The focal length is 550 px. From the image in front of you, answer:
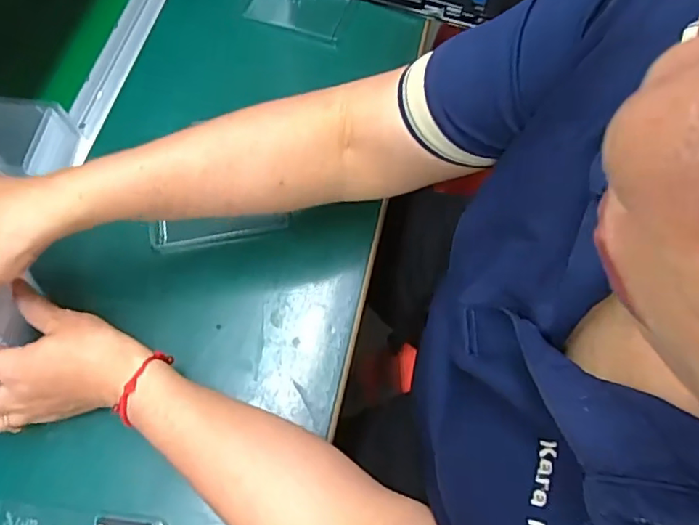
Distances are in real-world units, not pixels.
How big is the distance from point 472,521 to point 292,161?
0.773 feet

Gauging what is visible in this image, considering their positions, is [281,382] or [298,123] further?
[281,382]

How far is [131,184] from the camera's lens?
1.129 feet

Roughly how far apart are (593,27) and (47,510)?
0.464 meters

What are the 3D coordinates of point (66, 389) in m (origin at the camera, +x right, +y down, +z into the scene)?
(-0.202, 0.089, 0.378)

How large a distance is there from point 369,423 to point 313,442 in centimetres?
25.1

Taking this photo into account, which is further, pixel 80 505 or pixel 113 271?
pixel 113 271

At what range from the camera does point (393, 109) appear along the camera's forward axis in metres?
0.354

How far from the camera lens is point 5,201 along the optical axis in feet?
1.061

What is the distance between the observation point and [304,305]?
0.469m

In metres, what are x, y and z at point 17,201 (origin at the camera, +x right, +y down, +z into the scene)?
(-0.211, -0.039, 0.324)

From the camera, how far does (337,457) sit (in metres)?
0.408

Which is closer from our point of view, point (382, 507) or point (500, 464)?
point (500, 464)

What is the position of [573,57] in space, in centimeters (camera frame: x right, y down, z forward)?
(10.3, -9.7, 26.1)

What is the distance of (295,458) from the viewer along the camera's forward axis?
1.272 ft

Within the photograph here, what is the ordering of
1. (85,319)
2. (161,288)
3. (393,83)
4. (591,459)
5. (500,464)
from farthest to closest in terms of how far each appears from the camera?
1. (161,288)
2. (85,319)
3. (393,83)
4. (500,464)
5. (591,459)

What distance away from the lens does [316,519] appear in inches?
14.32

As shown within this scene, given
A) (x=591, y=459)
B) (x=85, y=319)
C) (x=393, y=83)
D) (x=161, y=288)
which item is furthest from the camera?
(x=161, y=288)

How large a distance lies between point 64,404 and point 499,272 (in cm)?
31.1

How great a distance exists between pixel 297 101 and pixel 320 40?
0.214 metres

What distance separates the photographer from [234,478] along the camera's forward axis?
0.369 metres

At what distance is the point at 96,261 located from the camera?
48.3 centimetres

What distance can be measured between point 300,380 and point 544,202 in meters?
0.250
